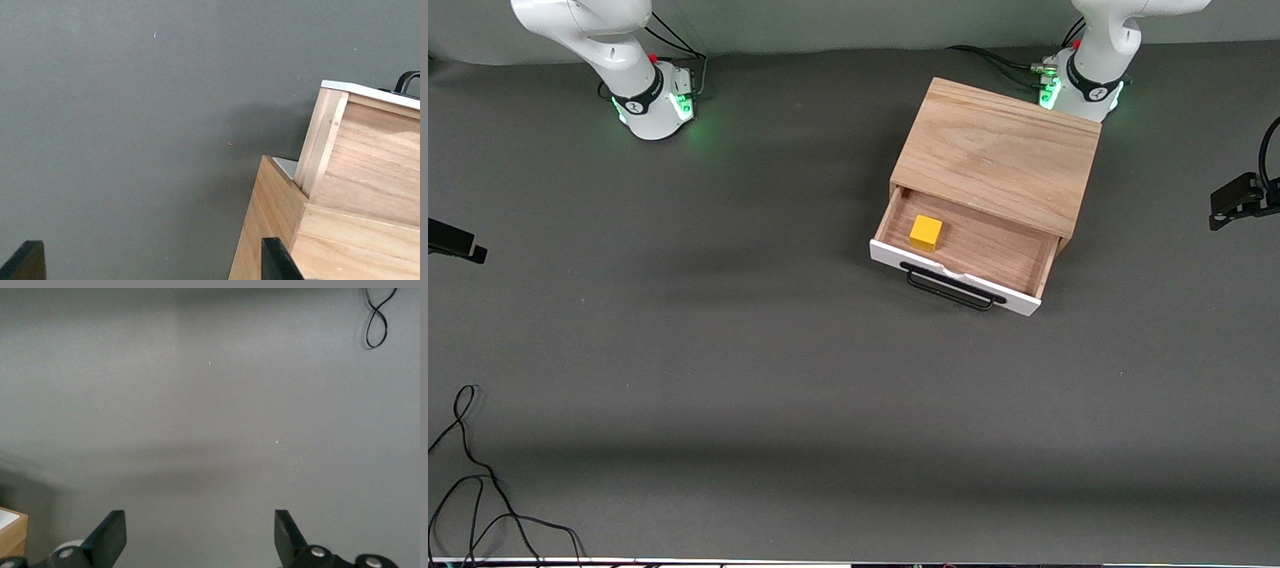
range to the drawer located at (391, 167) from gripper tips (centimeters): 42
